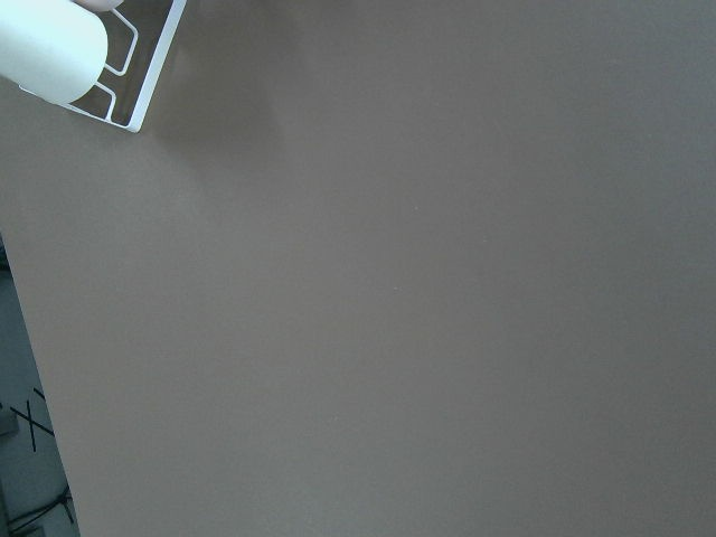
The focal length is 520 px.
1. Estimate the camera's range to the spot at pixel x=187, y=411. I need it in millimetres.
around 446 millimetres
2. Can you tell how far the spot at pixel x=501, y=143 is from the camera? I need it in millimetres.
around 396 millimetres
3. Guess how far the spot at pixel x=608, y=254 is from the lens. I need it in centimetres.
around 37.6 centimetres
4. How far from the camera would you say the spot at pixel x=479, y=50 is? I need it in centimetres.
around 40.3 centimetres
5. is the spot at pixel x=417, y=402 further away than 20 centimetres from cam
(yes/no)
yes
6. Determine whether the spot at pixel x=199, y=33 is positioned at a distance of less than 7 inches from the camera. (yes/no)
no
